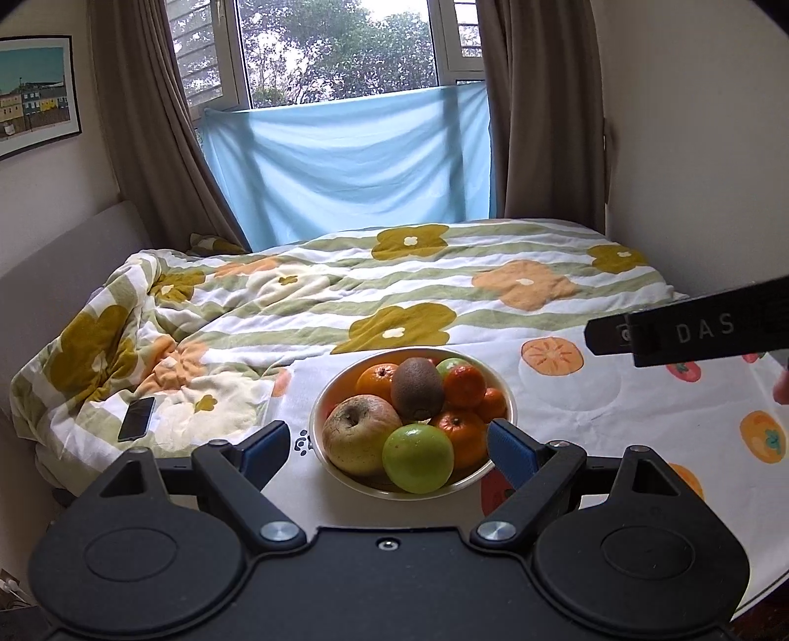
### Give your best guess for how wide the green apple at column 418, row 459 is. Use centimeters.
It measures about 5.4 cm.

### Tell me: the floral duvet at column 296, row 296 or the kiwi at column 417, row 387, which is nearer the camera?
The kiwi is the nearer one.

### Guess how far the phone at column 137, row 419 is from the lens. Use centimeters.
I'd estimate 67.7 cm.

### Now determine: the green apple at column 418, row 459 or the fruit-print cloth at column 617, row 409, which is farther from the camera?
The more distant is the fruit-print cloth.

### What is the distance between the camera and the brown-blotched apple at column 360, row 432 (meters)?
About 0.290 m.

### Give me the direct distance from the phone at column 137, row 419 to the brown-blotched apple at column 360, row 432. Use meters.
About 0.675 m, straight-line.

